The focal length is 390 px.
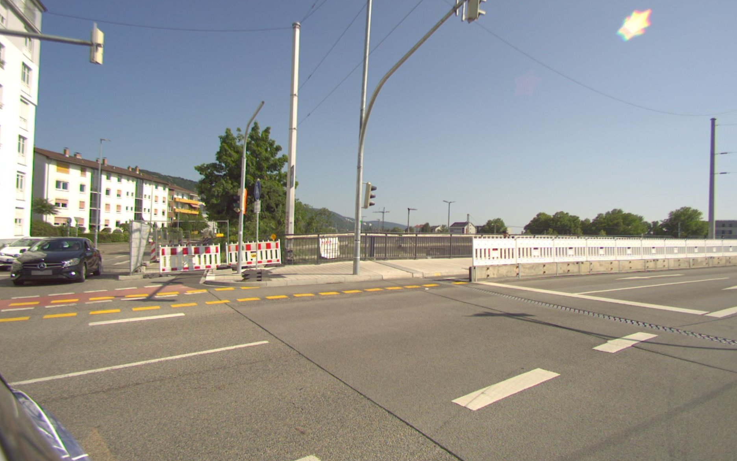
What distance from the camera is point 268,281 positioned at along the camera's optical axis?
11711 mm

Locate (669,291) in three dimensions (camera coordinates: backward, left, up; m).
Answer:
(-11.51, -8.64, -1.70)

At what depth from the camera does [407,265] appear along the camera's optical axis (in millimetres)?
17610

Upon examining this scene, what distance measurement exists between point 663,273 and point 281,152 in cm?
2769

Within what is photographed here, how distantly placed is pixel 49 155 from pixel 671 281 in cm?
8482

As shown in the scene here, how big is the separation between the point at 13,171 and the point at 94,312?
3145 centimetres

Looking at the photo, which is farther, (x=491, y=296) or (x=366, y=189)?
(x=366, y=189)

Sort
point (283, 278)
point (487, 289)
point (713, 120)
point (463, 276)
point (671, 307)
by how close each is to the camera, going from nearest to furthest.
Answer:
1. point (671, 307)
2. point (487, 289)
3. point (283, 278)
4. point (463, 276)
5. point (713, 120)

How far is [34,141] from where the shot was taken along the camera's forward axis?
3278 cm

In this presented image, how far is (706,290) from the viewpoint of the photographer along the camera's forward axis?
1179 cm

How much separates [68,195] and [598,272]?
252ft

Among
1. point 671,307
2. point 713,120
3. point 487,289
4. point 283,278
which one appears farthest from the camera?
point 713,120

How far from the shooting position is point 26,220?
32068 mm

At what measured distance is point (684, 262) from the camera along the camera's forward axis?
2038cm

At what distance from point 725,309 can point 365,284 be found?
8.80m

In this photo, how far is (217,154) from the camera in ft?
102

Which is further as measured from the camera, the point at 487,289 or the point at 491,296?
the point at 487,289

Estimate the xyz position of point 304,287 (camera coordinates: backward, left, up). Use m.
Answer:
(-11.54, 1.89, -1.64)

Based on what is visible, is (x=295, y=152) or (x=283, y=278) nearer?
(x=283, y=278)

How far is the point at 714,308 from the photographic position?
856cm

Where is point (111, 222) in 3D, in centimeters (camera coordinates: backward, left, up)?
(-7412, 4924, 142)

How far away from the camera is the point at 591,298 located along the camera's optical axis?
988 centimetres

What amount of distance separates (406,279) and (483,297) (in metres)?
4.32
